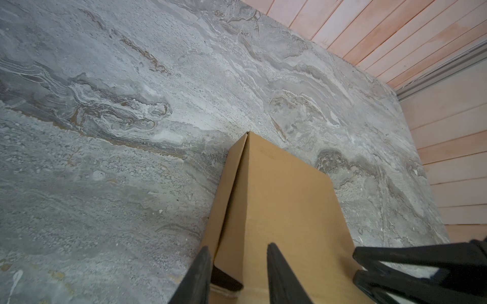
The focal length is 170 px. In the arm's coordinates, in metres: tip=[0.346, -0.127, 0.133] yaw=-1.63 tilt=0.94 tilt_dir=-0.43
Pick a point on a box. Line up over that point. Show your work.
Box: pixel (284, 197)
Spot straight below the gripper: (193, 241)
Offset right in the image ~ 0.075 m
Offset up in the image ~ 0.038 m
Image right, in the arm's axes = (cos(yaw), sin(yaw)) = (cos(-1.63), sin(-1.63)) = (-0.059, -0.998)
Image up, in the arm's axes = (-sin(yaw), cos(yaw)) = (0.998, -0.059)
Move = offset right * image right + offset up * image up = 0.075 * (-0.059, -0.998) + 0.038 * (0.998, -0.059) = (0.033, -0.077) m
Goal = tip + move = (0.346, -0.127) + (0.033, -0.077) = (0.379, -0.204) m
Distance to move = sqrt(0.033**2 + (-0.077)**2) = 0.084 m
Lined up before the move (within 0.02 m)? 0.084 >= 0.02, so no
